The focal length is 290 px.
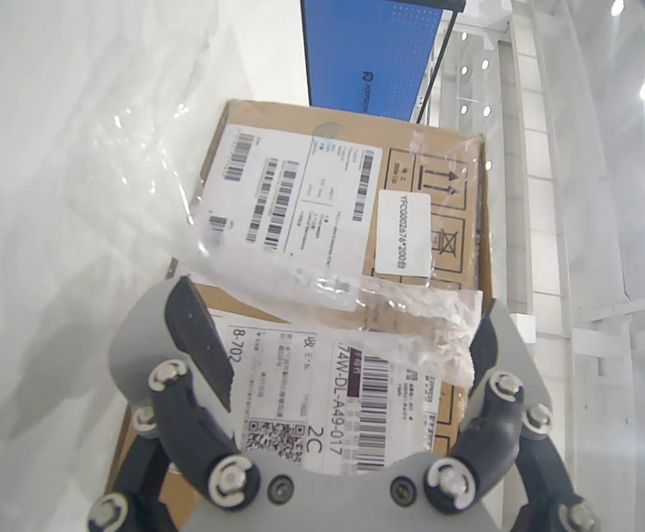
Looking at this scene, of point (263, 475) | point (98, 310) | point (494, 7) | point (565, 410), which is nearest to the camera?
point (263, 475)

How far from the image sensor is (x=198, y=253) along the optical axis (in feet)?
0.51

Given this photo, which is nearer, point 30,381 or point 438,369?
point 30,381

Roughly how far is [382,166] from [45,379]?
17.6cm

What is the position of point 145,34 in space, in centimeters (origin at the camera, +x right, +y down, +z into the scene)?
(-6.9, -9.0, 11.6)

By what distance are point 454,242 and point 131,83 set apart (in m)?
0.16

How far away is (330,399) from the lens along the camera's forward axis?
5.17 inches

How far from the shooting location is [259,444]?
125 mm

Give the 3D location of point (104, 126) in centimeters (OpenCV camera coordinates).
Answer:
(-7.6, -4.9, 10.5)

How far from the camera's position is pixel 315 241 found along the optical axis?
15.7 cm

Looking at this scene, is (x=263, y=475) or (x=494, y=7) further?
(x=494, y=7)

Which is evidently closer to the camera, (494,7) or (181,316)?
(181,316)

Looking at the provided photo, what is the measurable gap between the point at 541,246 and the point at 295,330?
5.94 metres

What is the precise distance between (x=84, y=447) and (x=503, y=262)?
6.32 metres

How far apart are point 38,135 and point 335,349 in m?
0.13

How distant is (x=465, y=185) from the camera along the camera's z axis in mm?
167

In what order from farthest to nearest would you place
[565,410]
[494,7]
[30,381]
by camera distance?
[494,7] → [565,410] → [30,381]

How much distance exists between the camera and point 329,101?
8.735 feet

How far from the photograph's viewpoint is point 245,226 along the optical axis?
160mm

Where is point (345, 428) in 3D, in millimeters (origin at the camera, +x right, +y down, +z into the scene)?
(10, 74, 127)

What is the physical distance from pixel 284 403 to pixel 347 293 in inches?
2.38

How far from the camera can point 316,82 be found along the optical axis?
8.323ft

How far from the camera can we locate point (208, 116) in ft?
0.56
